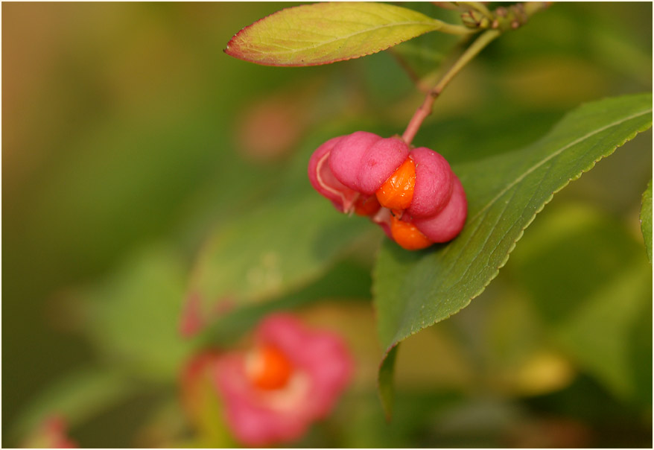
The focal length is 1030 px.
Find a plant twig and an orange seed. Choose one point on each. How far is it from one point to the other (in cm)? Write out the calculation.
Plant twig: pixel (445, 80), depth ≈ 9.2 cm
Orange seed: pixel (398, 187), depth ≈ 9.2 cm
Difference in the image plane ≈ 1.0 cm
Depth difference = 9.2 − 9.2 = 0.0 cm
Total distance = √(difference in the image plane² + depth difference²) = √(1.0² + 0.0²) = 1.0 cm
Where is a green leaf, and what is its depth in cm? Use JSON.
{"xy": [269, 254], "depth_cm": 13.3}
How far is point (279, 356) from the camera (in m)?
0.152
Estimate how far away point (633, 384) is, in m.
0.124
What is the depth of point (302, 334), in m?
0.150
